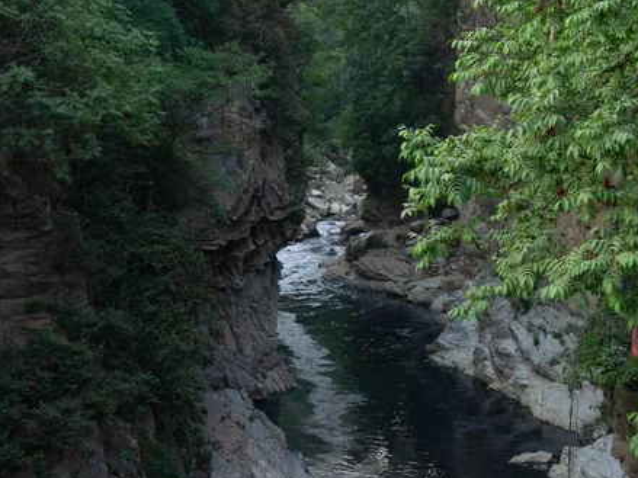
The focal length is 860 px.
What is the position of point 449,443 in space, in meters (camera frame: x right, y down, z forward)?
(3.80, 5.95, 24.95)

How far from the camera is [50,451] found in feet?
46.1

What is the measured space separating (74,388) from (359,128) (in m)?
36.3

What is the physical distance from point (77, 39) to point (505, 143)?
8437 millimetres

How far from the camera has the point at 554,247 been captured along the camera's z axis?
31.8 feet

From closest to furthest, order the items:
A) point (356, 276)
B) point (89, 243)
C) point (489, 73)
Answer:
point (489, 73) → point (89, 243) → point (356, 276)

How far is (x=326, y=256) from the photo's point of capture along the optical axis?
161 ft

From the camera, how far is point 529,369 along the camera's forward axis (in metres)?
28.6

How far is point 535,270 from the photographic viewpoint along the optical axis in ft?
30.5

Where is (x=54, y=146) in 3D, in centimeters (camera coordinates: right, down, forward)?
(-453, -159, 1465)

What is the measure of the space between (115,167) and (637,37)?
12.8 m

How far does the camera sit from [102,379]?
49.4ft

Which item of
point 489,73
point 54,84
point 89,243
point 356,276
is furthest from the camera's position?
point 356,276

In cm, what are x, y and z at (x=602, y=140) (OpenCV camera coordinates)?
(277, -97, 835)

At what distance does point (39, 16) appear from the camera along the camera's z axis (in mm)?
14415

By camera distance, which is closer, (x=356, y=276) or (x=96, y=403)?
(x=96, y=403)

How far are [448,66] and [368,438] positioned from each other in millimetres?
26231

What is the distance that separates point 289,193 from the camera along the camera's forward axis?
101ft

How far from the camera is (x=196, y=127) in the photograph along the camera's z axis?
23.7 meters

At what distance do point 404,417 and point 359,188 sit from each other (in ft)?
128

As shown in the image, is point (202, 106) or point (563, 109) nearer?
point (563, 109)

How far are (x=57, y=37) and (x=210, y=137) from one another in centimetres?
1034
